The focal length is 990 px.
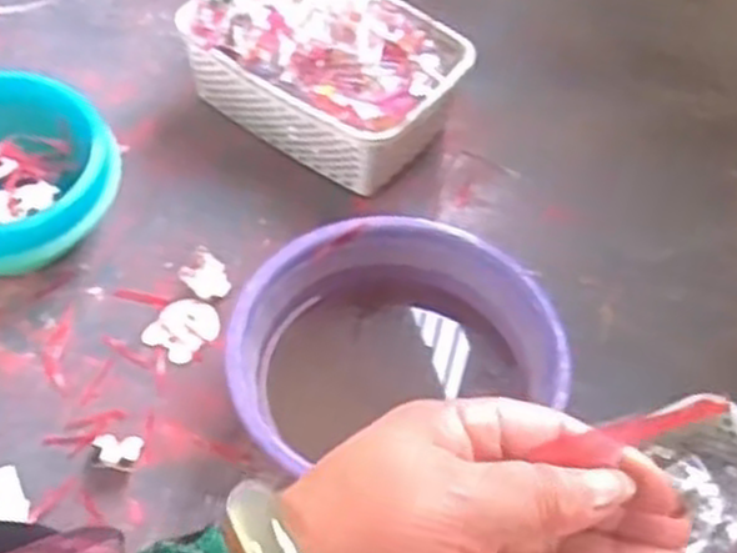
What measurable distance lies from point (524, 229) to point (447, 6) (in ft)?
1.167

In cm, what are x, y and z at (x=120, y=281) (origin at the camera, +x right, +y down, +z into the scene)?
(-25.7, 0.6, 101.3)

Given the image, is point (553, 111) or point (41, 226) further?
point (553, 111)

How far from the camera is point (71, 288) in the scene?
3.273 ft

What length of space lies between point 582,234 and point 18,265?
0.594 meters

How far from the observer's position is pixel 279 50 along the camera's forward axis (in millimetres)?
1055

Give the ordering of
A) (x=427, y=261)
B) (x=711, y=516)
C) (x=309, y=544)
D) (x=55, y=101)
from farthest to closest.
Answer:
(x=55, y=101) > (x=427, y=261) > (x=711, y=516) > (x=309, y=544)

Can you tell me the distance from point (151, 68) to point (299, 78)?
256 mm

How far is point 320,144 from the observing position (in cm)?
107.9

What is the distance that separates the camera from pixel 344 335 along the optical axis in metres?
0.934

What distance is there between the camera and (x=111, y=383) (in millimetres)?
932

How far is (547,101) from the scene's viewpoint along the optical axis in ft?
3.919

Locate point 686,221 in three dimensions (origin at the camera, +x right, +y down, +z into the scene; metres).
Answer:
(0.347, -0.058, 1.110)

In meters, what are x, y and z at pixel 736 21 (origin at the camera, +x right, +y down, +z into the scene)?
(0.465, -0.319, 1.315)

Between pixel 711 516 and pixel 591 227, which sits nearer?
pixel 711 516

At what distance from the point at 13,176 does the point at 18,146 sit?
0.040 m

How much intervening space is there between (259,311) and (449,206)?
319mm

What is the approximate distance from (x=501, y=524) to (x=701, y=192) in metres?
0.943

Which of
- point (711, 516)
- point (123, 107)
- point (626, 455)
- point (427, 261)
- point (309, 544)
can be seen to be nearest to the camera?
point (309, 544)

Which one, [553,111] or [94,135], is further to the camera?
[553,111]

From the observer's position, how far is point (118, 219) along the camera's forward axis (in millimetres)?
1064

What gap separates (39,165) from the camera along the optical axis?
104.2 centimetres

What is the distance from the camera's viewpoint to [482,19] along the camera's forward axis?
1.269 metres
